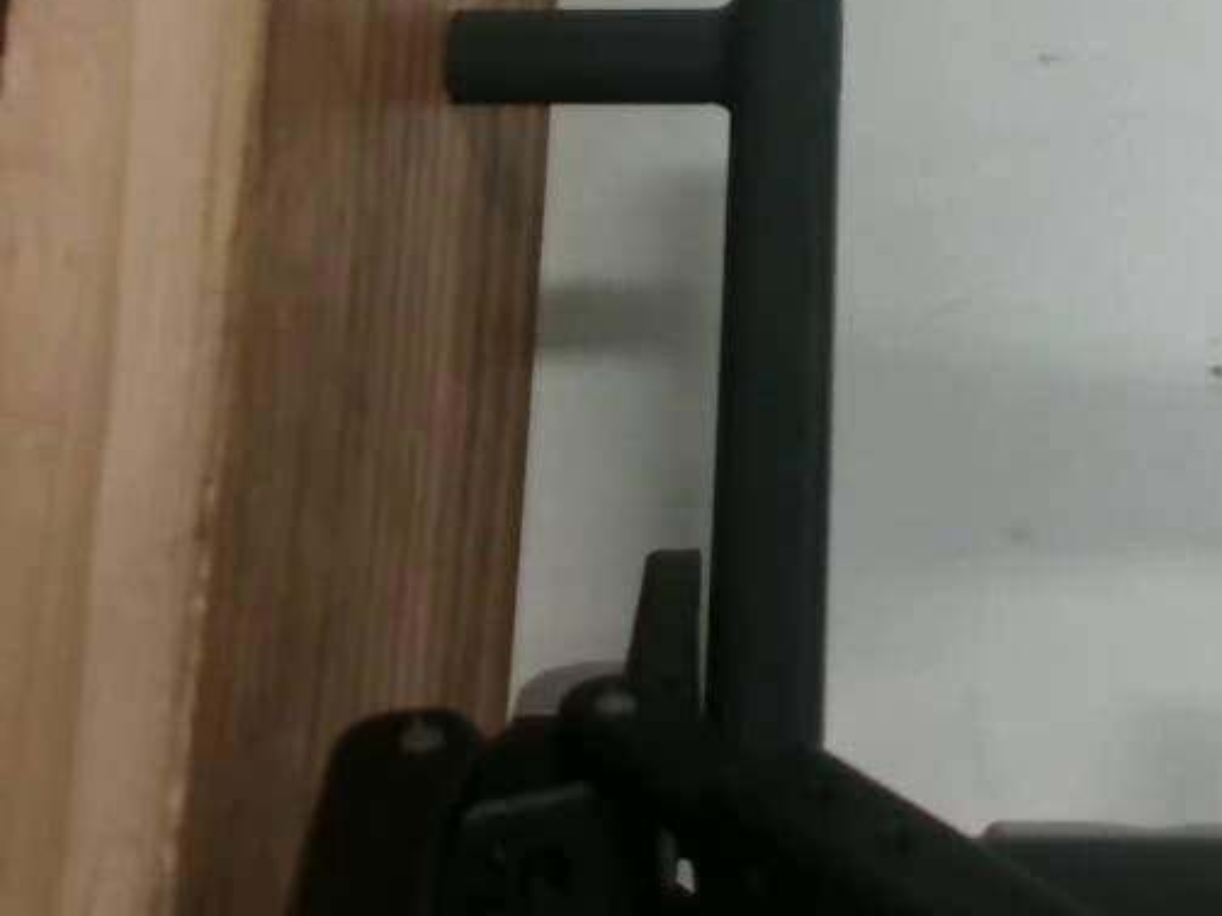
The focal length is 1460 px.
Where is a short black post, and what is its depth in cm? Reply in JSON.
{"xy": [586, 57], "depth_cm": 18.7}
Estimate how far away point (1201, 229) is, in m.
0.255
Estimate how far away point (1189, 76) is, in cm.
26.1
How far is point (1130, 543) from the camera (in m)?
0.245
